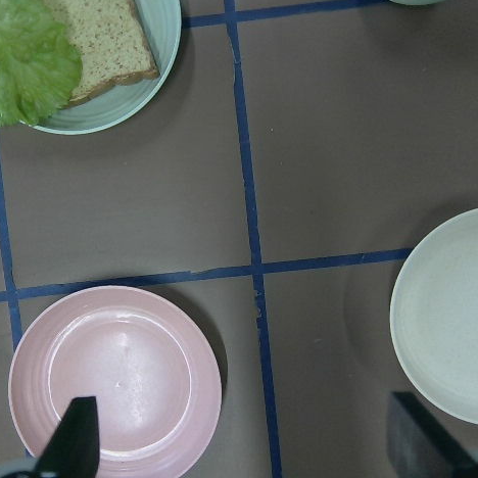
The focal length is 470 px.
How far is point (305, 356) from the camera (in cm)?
46.4
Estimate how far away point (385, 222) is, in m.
0.456
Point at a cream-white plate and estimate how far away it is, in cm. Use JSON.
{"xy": [466, 315], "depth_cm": 44.9}
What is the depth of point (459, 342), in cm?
45.0
